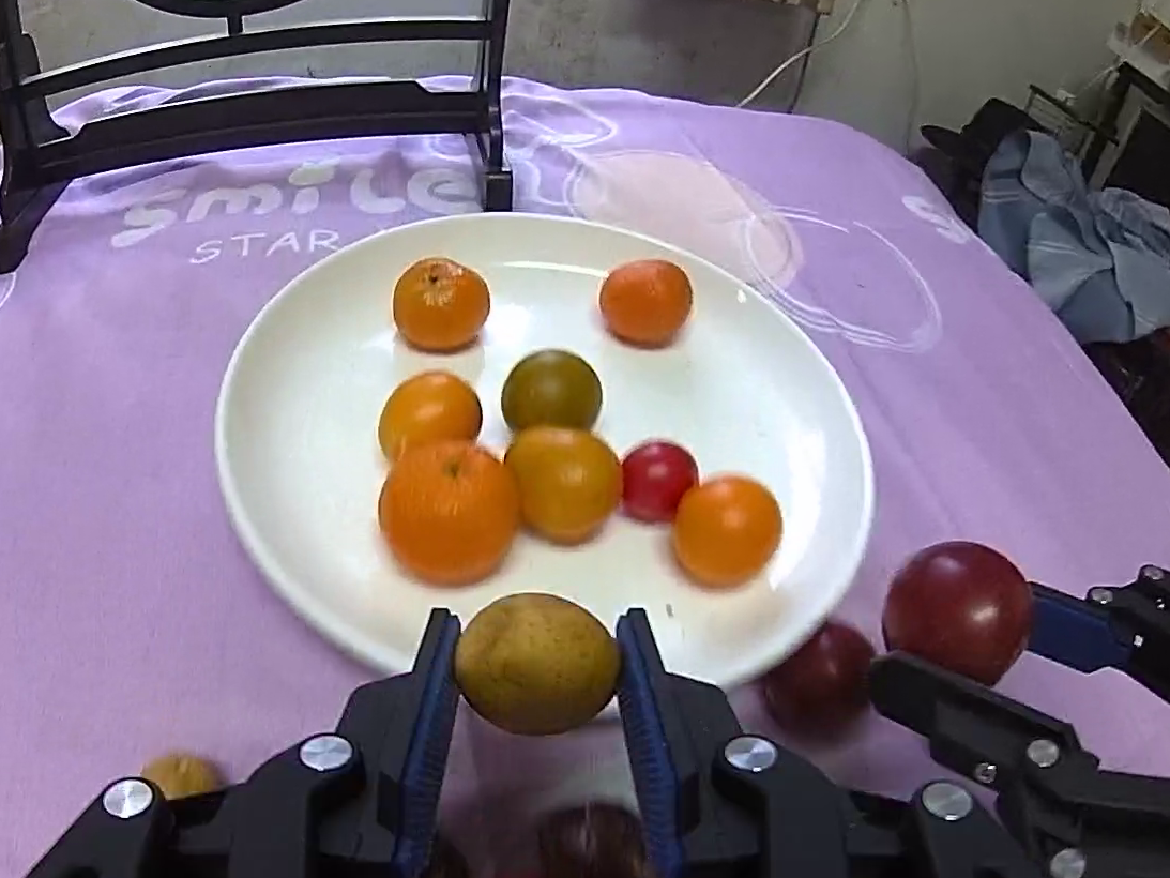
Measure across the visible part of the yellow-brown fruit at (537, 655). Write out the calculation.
Physical size ≈ 2.5 cm
Opposite edges: (537, 593), (537, 736)
Size in pixels = 736 − 593 = 143 px
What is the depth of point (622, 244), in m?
0.326
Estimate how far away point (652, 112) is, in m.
0.499
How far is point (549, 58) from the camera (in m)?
0.936
